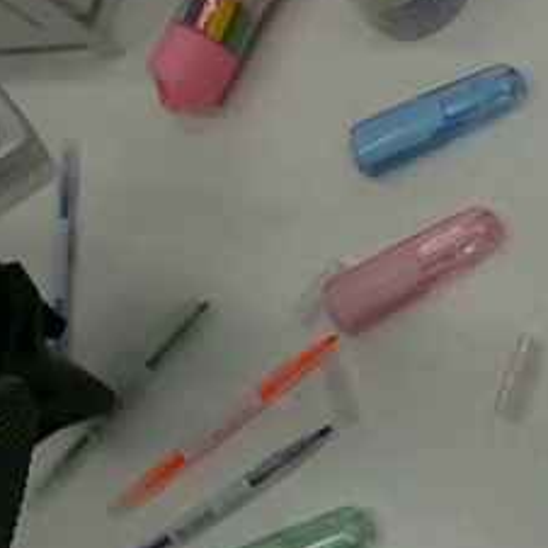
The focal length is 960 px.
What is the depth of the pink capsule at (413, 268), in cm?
42.5
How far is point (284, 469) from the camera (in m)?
0.426
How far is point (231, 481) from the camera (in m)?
0.441
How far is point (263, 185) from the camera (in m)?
0.486
